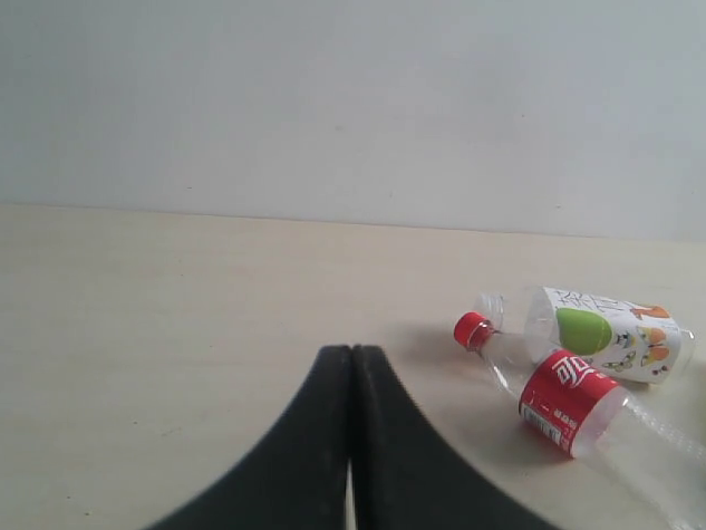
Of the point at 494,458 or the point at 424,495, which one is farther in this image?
the point at 494,458

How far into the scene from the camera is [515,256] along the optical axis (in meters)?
0.699

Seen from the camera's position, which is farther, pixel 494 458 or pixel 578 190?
pixel 578 190

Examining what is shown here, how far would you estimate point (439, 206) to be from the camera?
72.5cm

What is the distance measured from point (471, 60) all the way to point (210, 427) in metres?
0.489

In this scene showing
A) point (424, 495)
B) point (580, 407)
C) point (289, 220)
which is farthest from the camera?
point (289, 220)

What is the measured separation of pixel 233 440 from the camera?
1.194 ft

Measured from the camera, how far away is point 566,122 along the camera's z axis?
27.24 inches

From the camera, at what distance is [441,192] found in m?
0.713

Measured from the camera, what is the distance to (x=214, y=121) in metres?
0.616

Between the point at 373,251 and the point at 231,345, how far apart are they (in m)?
0.247

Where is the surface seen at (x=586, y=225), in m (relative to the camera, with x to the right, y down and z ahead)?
(0.330, -0.056, 0.781)

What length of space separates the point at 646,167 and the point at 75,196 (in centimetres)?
72.9

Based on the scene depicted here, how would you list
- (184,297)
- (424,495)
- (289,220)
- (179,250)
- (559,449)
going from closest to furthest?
(424,495), (559,449), (184,297), (179,250), (289,220)

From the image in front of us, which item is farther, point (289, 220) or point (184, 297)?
point (289, 220)

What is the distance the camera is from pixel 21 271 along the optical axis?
504 mm

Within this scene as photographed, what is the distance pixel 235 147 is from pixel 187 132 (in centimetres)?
5.5

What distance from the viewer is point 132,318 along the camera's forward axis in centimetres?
46.4

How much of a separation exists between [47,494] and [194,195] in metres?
0.407

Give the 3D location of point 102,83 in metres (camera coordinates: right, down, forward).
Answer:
(-0.265, -0.192, 0.576)

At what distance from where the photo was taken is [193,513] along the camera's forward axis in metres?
0.061

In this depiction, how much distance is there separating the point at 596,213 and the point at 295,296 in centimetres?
47.4

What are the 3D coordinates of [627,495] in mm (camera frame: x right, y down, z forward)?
(180, 151, 372)
